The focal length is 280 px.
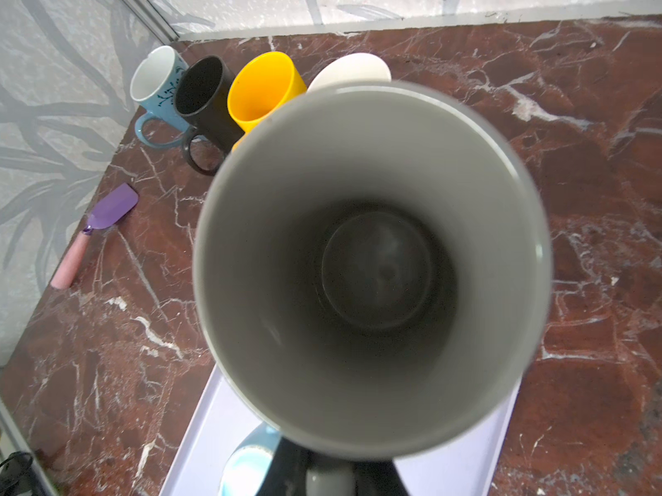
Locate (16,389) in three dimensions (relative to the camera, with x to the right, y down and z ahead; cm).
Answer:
(-54.0, 22.7, 47.0)

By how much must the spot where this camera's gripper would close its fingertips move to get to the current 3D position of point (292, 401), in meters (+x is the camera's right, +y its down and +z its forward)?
(-0.008, -0.015, -0.023)

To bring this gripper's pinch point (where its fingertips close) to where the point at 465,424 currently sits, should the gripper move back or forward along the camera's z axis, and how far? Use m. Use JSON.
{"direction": "back", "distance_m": 0.038}

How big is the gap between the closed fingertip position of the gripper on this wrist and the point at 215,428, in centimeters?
28.4

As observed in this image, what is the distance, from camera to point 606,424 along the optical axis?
0.200m

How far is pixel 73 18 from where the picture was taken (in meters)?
0.505

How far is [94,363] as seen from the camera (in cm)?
41.4

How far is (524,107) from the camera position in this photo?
0.281 metres

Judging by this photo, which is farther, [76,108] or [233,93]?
[76,108]

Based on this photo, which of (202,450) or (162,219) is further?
(162,219)

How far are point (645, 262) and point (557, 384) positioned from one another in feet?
0.363

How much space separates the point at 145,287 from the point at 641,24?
635 millimetres

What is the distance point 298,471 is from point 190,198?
0.445 m

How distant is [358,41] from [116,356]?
21.37 inches

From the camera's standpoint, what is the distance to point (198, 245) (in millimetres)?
71

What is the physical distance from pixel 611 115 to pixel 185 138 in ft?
1.444

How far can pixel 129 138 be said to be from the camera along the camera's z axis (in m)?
0.552

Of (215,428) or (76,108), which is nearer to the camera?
(215,428)

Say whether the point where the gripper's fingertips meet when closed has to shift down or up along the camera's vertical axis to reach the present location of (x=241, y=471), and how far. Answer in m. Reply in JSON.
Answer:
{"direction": "down", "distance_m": 0.085}

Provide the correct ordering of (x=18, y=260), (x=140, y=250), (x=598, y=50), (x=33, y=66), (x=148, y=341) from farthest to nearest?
(x=18, y=260), (x=33, y=66), (x=140, y=250), (x=148, y=341), (x=598, y=50)

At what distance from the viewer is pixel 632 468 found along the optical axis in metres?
0.190

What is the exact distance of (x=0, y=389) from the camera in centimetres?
48.7

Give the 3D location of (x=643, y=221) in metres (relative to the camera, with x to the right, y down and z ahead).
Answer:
(0.247, -0.020, 0.223)

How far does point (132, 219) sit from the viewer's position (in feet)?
1.561

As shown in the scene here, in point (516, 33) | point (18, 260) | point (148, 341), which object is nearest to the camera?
point (516, 33)

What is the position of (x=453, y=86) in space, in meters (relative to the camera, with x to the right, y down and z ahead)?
(0.138, -0.170, 0.317)

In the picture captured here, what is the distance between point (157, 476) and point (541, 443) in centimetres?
39.4
